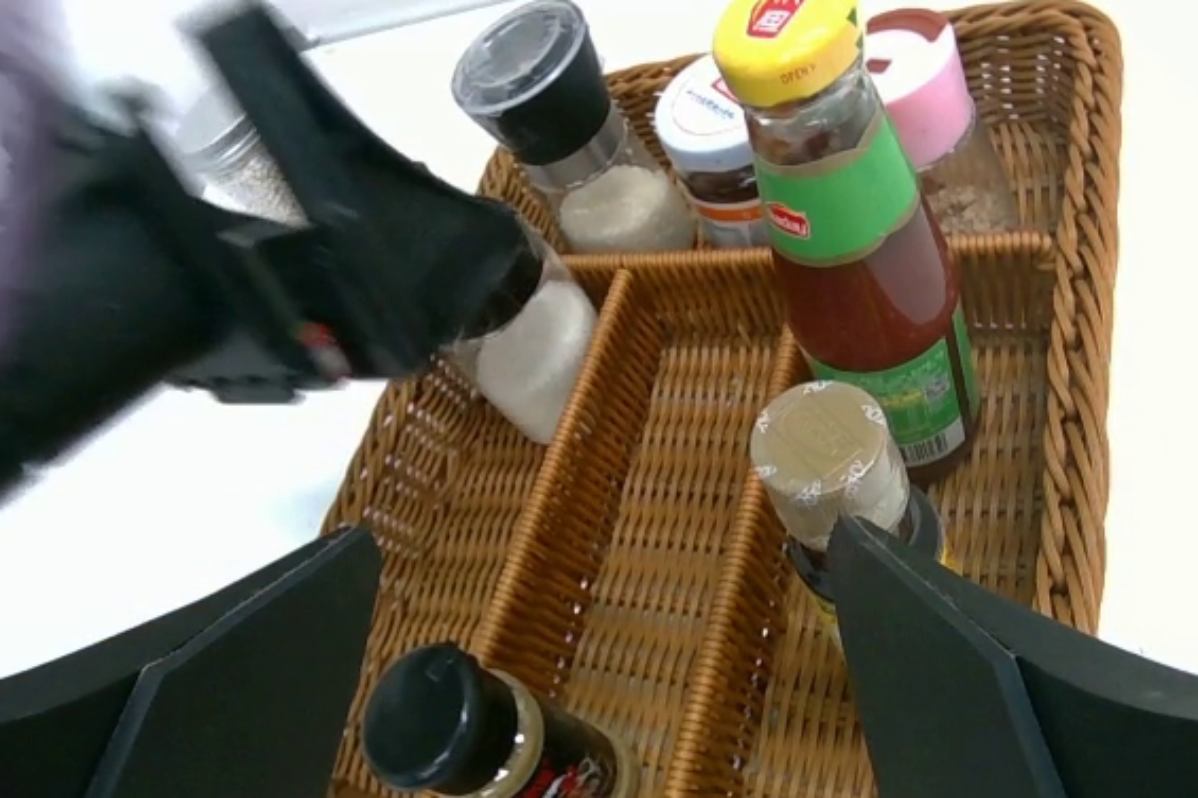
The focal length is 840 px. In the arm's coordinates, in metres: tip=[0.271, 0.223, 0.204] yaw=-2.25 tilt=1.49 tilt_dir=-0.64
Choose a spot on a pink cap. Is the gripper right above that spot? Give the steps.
Pink cap: at (914, 64)
Going straight down, the gripper lands at: (838, 757)
Error right in the picture ≈ 0.082 m
Error up in the picture ≈ 0.183 m
Picture right, in the arm's axes = (cos(yaw), sin(yaw)) = (cos(-2.25), sin(-2.25)) = (-0.628, -0.778)
Picture up, in the arm's axes = (-sin(yaw), cos(yaw)) = (0.778, -0.628)
Move = error right × picture right + error up × picture up = 0.082 × (-0.628, -0.778) + 0.183 × (0.778, -0.628) = (0.091, -0.179) m
New position = tip + move = (0.271, 0.223) + (0.091, -0.179) = (0.362, 0.044) m
Distance to move = √(0.091² + (-0.179)²) = 0.201 m
Lined up (within 0.02 m)? 0.201 ≥ 0.02, so no
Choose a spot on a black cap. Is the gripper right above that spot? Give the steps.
Black cap: at (439, 726)
Going straight down, the gripper lands at: (838, 757)
Error right in the picture ≈ -0.085 m
Error up in the picture ≈ -0.004 m
Picture right, in the arm's axes = (cos(yaw), sin(yaw)) = (cos(-2.25), sin(-2.25)) = (-0.628, -0.778)
Picture up, in the arm's axes = (-sin(yaw), cos(yaw)) = (0.778, -0.628)
Move = error right × picture right + error up × picture up = -0.085 × (-0.628, -0.778) + (-0.004) × (0.778, -0.628) = (0.050, 0.069) m
New position = tip + move = (0.271, 0.223) + (0.050, 0.069) = (0.321, 0.292) m
Distance to move = √(0.050² + 0.069²) = 0.085 m
Lined up (within 0.02 m)? 0.085 ≥ 0.02, so no
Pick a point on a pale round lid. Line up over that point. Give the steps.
Pale round lid: at (698, 117)
Going straight down, the gripper lands at: (838, 757)
Error right in the picture ≈ 0.003 m
Error up in the picture ≈ 0.217 m
Picture right, in the arm's axes = (cos(yaw), sin(yaw)) = (cos(-2.25), sin(-2.25)) = (-0.628, -0.778)
Picture up, in the arm's axes = (-sin(yaw), cos(yaw)) = (0.778, -0.628)
Move = error right × picture right + error up × picture up = 0.003 × (-0.628, -0.778) + 0.217 × (0.778, -0.628) = (0.167, -0.139) m
New position = tip + move = (0.271, 0.223) + (0.167, -0.139) = (0.438, 0.084) m
Distance to move = √(0.167² + (-0.139)²) = 0.217 m
Lined up already (within 0.02 m)? 0.217 ≥ 0.02, so no
